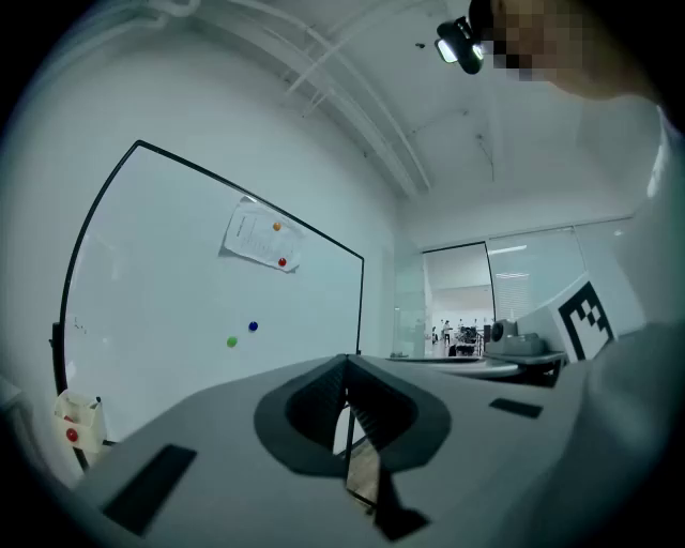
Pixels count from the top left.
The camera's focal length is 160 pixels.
Operator: How much distance separates the camera from the point at 491,269 (meters)? No need to be exact. Tell me briefly.
Robot: It's 1.8 m away.
Operator: Work out how much farther the point at 284,260 lies from the camera than the point at 262,315 does. (Unit: meters) No need to be exact. Tell me briefly.
Robot: Approximately 0.1 m.
Operator: Work out how far the point at 233,288 is from the camera's viewpoint. (Unit: meters) No need to be exact. Tell me briefly.
Robot: It's about 0.5 m away.
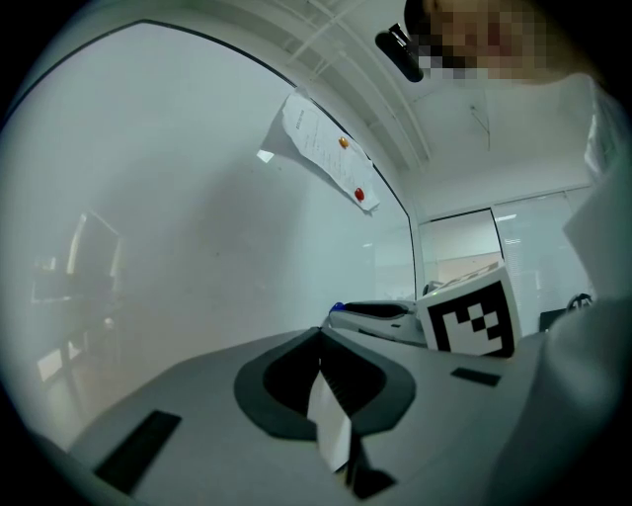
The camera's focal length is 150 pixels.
Operator: How much distance separates the camera from the point at 402,218 (meters)? No need to be exact. Tell me briefly.
Robot: It's 0.6 m away.
Operator: Work out how far the point at 394,248 is from the camera's viewpoint. (Unit: meters) No need to be exact. Tell me briefly.
Robot: It's about 0.5 m away.
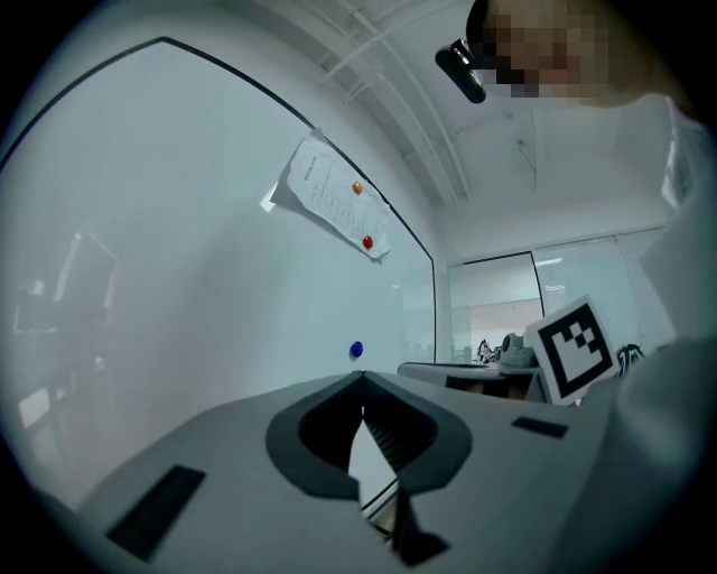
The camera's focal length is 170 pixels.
Operator: How much distance separates the camera from the point at 449,275 (meters)? No need to be exact. Tell me briefly.
Robot: It's 1.5 m away.
Operator: Work out how far the point at 363,444 is from the camera's viewpoint. (Unit: meters) No need to be exact. Tell me briefly.
Robot: It's about 0.3 m away.
